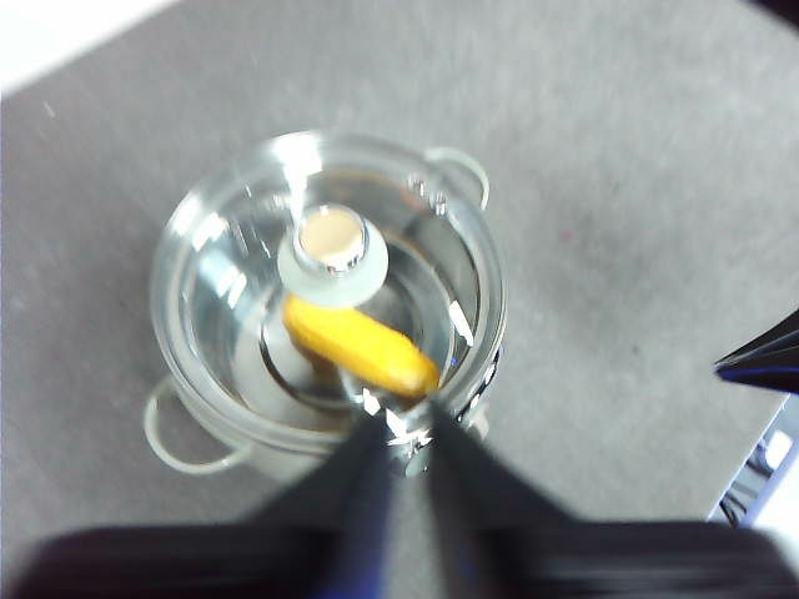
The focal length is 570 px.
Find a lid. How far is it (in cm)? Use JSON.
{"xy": [226, 250], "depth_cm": 42.0}
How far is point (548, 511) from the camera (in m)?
0.08
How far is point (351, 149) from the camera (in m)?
0.44
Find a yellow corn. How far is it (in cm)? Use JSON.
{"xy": [360, 346], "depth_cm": 42.5}
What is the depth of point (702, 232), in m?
0.60
